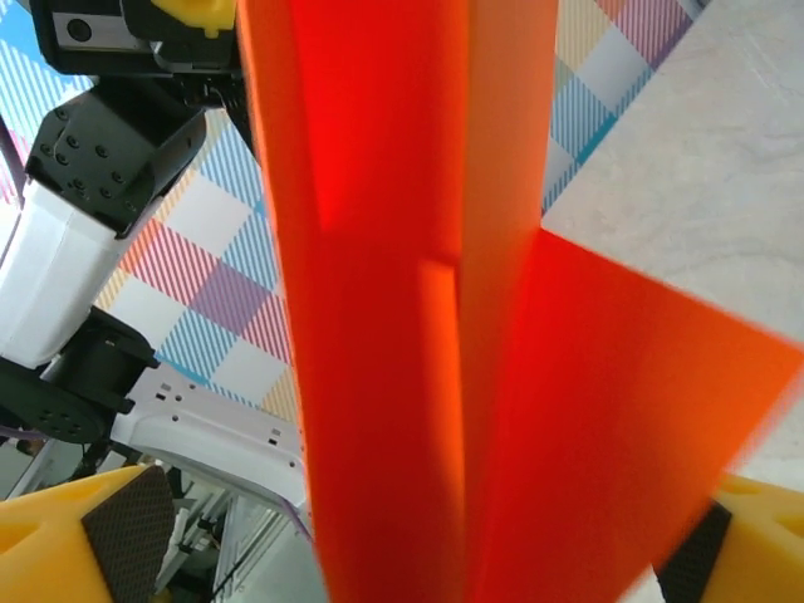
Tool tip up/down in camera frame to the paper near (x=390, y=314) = Up.
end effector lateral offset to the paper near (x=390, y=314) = Left 0.2 centimetres.
